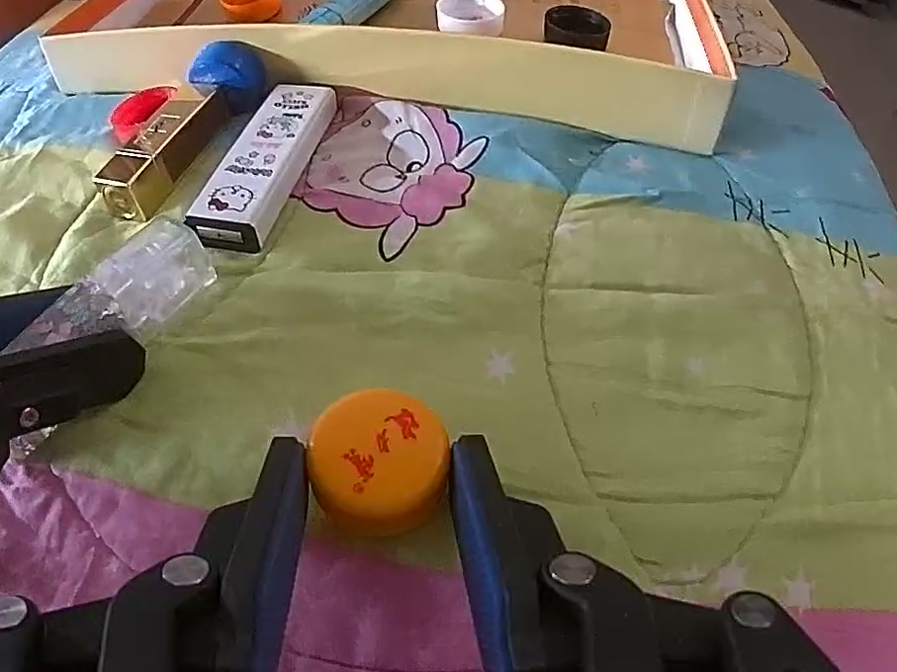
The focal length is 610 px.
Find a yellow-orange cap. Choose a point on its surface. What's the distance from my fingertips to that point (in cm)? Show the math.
Where the fingertips would meet: pixel (386, 463), depth ≈ 12.9 cm
Yellow-orange cap: pixel (379, 452), depth ≈ 11.8 cm
Forward = object depth − fingertip depth = 11.8 − 12.9 = -1.1 cm
Right of the fingertips ≈ -0.1 cm
Down from the fingertips ≈ -0.6 cm
Distance = √(forward² + right² + down²) = √((-1.1)² + (-0.1)² + (-0.6)²) = 1.3 cm
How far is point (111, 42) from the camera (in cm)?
23.0
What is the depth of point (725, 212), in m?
0.179
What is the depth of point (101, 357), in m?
0.138
